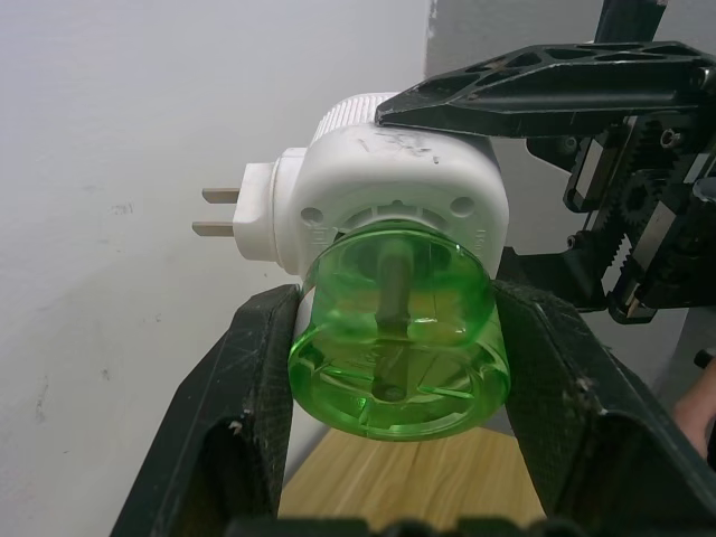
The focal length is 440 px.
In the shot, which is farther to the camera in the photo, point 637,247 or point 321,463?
point 321,463

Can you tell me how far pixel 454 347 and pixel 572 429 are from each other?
2.1cm

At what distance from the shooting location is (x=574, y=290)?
0.460ft

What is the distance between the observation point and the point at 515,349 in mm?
81

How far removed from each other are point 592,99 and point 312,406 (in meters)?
0.088

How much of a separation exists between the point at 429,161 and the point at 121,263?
0.579 feet

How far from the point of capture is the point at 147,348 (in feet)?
0.752

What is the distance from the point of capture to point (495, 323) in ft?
0.266

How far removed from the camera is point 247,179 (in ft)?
0.346

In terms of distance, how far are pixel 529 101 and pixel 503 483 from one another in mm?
375

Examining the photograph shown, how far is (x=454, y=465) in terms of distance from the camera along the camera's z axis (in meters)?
0.399

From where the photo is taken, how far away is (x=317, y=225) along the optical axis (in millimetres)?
98

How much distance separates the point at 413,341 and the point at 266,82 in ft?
0.885

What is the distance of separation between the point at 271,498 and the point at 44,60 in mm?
185

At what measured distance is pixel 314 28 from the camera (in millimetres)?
344

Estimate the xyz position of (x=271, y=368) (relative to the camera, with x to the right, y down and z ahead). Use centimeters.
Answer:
(-1.4, 1.7, 7.2)

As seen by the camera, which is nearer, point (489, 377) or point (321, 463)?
point (489, 377)

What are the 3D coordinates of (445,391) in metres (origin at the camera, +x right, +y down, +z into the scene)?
(0.016, 0.023, 0.080)

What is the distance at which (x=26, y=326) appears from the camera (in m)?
0.174

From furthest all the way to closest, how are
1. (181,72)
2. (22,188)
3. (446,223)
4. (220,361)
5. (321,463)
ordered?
1. (321,463)
2. (181,72)
3. (22,188)
4. (446,223)
5. (220,361)

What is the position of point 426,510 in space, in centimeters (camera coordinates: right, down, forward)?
(5.5, 19.6, 34.8)

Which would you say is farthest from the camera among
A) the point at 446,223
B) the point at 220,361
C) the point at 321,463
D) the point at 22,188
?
the point at 321,463
